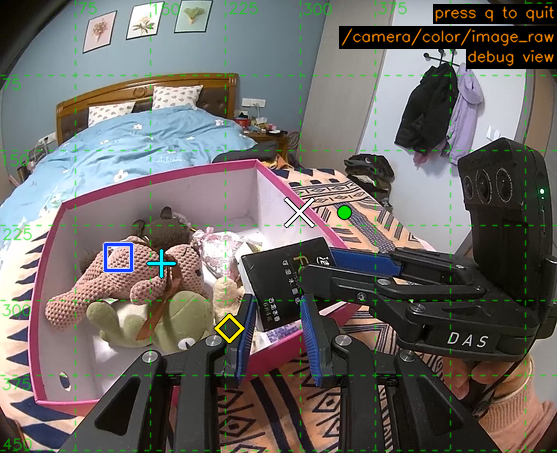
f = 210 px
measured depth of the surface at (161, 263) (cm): 18
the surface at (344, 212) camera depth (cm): 43
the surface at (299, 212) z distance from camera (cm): 24
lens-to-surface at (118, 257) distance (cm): 15
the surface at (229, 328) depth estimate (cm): 9
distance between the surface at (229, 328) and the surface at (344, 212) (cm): 39
